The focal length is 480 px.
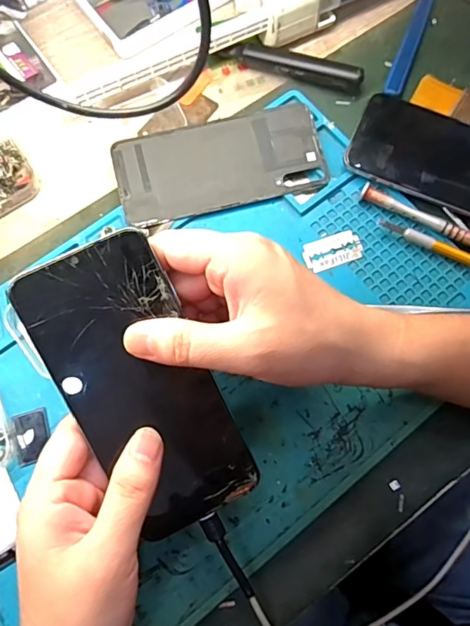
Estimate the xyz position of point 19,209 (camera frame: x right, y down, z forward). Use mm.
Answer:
(-163, -79, 363)

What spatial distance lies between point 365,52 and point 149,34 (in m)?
0.181

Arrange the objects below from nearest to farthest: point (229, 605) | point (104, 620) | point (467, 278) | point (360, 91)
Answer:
point (104, 620) < point (229, 605) < point (467, 278) < point (360, 91)

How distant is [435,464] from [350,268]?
139 mm

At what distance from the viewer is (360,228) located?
0.350 m

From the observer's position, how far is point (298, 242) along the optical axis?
1.135ft

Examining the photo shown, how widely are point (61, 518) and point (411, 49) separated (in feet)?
1.372

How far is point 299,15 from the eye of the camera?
0.373 meters

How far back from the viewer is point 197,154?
354mm

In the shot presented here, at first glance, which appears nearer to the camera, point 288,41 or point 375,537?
point 375,537

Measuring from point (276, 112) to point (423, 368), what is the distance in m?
0.228

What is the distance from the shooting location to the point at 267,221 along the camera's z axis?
1.153 feet

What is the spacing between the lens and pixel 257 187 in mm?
352

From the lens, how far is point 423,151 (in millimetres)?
353

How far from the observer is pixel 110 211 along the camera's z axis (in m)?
0.356

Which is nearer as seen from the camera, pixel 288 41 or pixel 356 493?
pixel 356 493

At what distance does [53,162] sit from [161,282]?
0.195 meters

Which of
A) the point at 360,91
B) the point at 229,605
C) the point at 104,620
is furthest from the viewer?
the point at 360,91

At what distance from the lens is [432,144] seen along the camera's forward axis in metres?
0.355

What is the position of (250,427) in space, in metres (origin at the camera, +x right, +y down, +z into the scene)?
(0.010, 0.073, 0.307)

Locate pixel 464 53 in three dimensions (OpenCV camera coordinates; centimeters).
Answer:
(18.8, -21.3, 39.4)

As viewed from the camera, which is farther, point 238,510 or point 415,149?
point 415,149

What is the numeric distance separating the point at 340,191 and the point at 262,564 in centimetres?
25.8
